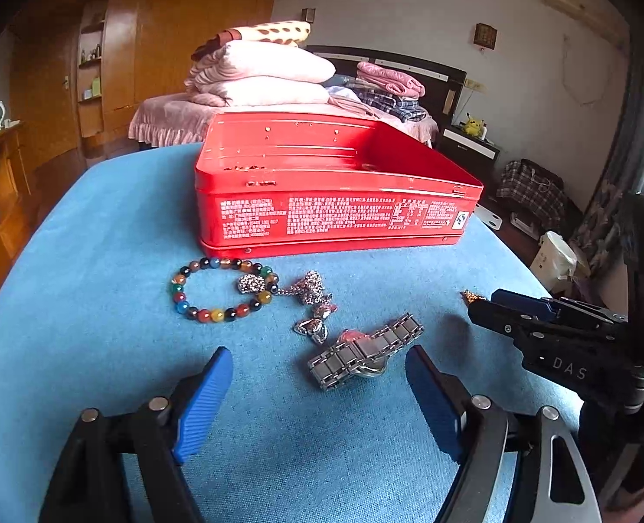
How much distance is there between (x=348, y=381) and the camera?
13.0 cm

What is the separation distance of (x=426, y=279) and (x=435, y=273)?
0.048 ft

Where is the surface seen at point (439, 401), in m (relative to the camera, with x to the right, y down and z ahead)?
(0.040, 0.046, 0.075)

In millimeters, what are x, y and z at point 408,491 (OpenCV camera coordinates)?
(41, 107, 85)

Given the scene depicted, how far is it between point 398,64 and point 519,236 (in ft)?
6.345

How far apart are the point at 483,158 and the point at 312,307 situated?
2149 mm

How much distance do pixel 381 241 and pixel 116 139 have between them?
342.6cm

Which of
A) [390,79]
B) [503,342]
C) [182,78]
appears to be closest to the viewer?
[503,342]

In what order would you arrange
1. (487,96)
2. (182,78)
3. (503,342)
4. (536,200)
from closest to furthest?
1. (503,342)
2. (536,200)
3. (487,96)
4. (182,78)

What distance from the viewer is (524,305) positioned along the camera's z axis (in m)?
0.161

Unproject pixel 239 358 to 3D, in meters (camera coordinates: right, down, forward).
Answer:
(-0.044, 0.051, 0.130)

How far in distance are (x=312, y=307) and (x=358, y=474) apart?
0.102 meters

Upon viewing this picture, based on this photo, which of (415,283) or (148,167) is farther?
(148,167)

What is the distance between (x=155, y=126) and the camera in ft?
4.260

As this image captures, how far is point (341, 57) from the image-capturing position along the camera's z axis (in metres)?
2.334

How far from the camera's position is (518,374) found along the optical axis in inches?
5.51

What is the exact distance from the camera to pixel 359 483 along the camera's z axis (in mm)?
88

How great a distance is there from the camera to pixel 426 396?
3.34 inches

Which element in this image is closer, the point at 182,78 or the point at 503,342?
the point at 503,342

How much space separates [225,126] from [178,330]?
28.5 centimetres

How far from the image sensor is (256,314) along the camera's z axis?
15.4 centimetres

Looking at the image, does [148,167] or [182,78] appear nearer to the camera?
[148,167]

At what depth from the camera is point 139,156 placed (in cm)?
33.8
